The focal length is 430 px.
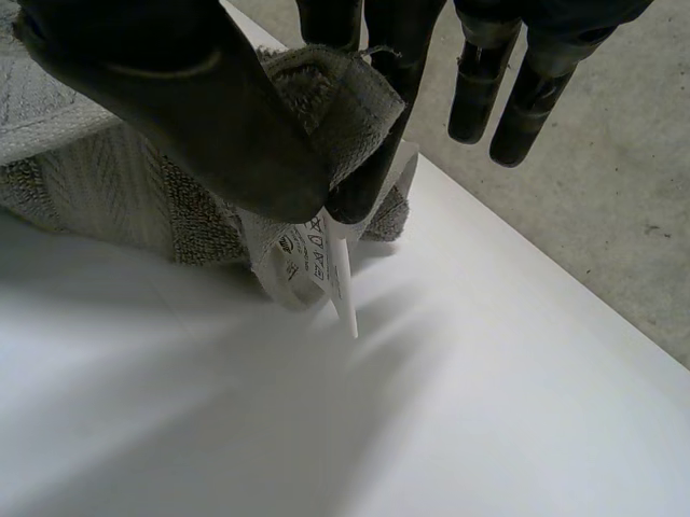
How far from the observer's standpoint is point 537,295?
0.475 meters

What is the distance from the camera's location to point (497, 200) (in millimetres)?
617

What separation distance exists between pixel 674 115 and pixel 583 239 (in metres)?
0.173

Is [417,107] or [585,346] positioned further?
[417,107]

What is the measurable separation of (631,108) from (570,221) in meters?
0.152

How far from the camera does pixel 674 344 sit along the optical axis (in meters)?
0.530

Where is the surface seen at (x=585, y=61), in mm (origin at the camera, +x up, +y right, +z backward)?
(244, 309, -530)

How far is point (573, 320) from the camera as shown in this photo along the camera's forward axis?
0.473 metres

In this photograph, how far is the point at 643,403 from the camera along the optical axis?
1.360 feet

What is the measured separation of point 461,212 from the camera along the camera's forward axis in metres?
0.547

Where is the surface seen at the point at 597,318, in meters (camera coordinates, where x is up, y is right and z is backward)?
(-0.077, 0.311, -0.511)

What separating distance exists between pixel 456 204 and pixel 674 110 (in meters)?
0.268

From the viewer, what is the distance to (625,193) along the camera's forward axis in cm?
53.1

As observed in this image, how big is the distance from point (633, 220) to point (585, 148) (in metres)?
0.109

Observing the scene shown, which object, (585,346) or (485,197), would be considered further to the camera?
(485,197)

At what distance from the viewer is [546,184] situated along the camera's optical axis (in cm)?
57.9

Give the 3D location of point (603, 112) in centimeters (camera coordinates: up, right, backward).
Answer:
(18.0, 33.0, -53.0)

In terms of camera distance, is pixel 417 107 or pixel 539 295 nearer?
pixel 539 295

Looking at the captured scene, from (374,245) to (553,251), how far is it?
324mm

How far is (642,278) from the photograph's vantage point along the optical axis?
1.762ft

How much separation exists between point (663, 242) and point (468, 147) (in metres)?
0.277
